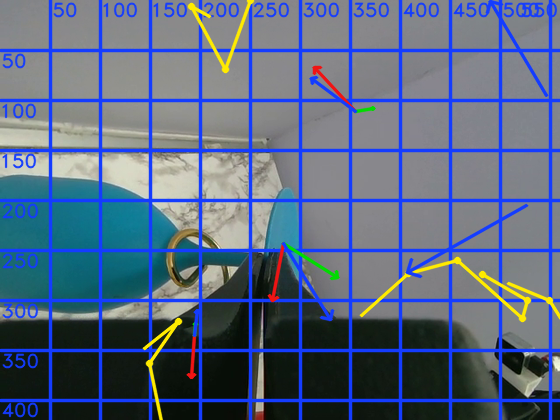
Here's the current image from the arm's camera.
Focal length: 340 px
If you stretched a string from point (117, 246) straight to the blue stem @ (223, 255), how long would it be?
About 43mm
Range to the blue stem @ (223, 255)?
About 151mm
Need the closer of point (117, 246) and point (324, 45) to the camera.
Point (117, 246)
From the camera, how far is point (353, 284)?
About 891mm
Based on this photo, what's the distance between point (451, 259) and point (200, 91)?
About 648mm
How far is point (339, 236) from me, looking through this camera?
About 888mm
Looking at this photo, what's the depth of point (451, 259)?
About 782mm
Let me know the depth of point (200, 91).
About 465mm
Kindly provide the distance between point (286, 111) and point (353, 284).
About 471mm
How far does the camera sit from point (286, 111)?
About 703mm
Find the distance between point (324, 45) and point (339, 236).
About 533mm
